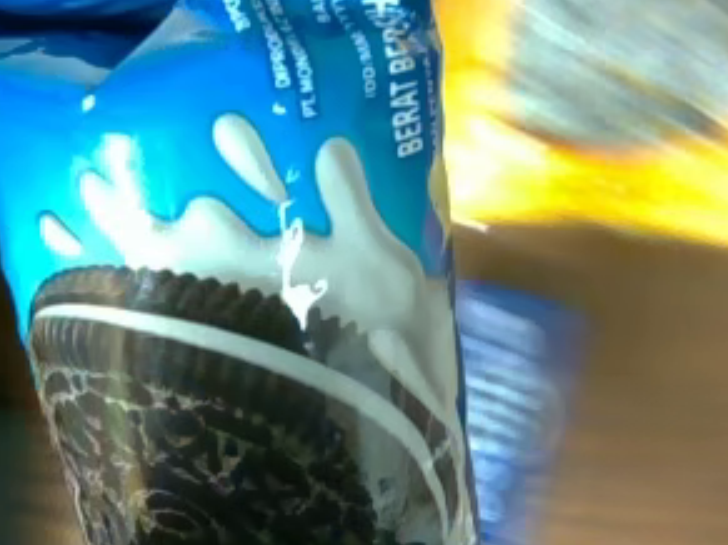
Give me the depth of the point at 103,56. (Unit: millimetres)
66 millimetres.
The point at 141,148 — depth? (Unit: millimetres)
61 millimetres.
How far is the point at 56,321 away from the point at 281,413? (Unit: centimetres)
2.0 centimetres.
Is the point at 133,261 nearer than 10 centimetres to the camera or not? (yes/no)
Yes.
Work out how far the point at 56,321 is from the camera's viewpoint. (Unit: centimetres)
6.5 centimetres.
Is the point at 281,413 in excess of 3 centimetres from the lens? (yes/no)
Yes.
